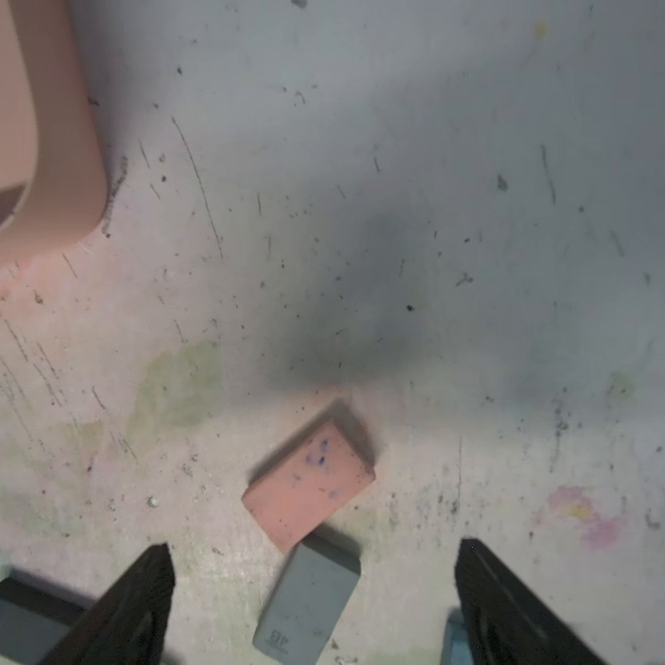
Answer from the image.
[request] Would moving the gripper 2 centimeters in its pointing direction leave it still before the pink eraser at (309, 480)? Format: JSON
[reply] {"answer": true}
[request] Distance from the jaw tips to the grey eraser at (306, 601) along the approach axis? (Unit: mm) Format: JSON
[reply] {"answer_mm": 24}
